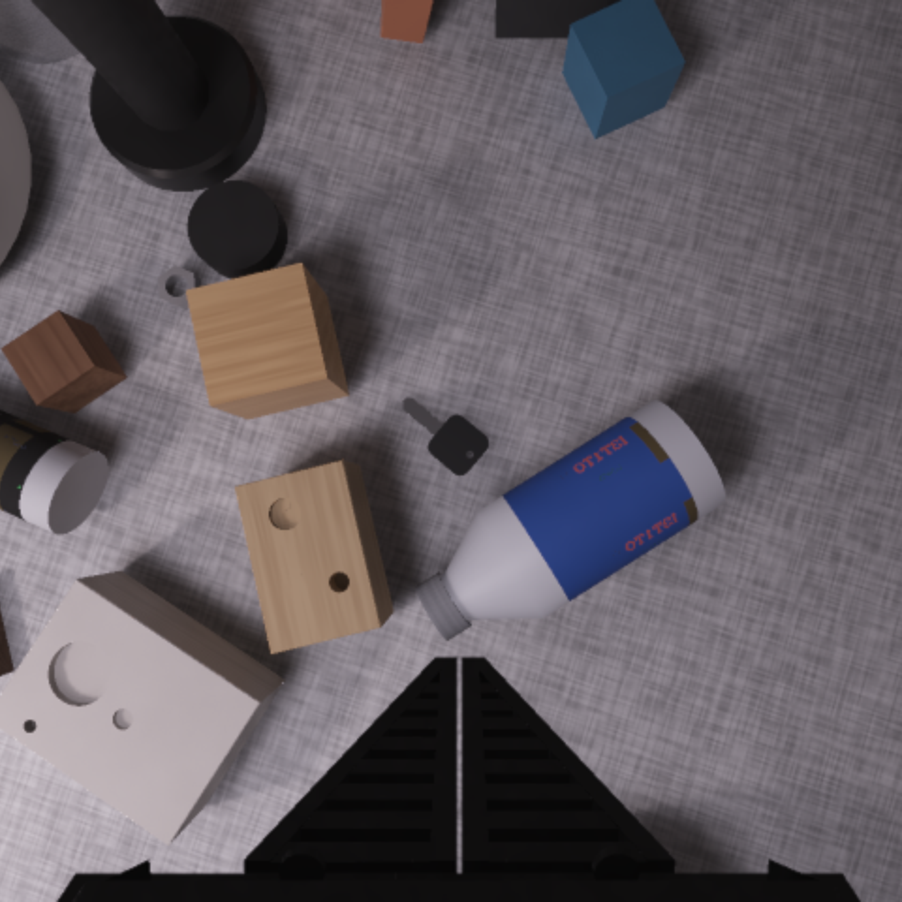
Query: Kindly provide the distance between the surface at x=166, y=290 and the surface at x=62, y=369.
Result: 6.6 centimetres.
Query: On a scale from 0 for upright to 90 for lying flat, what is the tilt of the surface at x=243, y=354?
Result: 90°.
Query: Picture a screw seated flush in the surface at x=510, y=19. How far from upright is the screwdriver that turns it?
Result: 90°.
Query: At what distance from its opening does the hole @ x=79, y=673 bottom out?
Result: 0.5 centimetres.
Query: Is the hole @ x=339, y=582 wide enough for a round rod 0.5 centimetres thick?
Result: Yes.
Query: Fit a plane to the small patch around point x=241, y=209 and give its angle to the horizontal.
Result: 0°.
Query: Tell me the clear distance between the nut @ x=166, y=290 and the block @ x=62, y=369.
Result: 4.0 centimetres.
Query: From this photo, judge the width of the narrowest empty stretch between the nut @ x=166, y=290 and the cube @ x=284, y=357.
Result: 1.8 centimetres.
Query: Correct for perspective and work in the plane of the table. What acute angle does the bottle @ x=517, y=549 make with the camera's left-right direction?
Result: 32°.
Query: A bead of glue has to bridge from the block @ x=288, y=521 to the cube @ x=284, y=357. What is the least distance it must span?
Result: 3.7 centimetres.
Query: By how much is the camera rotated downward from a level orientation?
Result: 85°.
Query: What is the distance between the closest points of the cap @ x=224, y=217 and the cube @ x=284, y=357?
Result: 1.8 centimetres.
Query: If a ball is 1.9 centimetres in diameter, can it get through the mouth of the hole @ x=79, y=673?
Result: Yes.
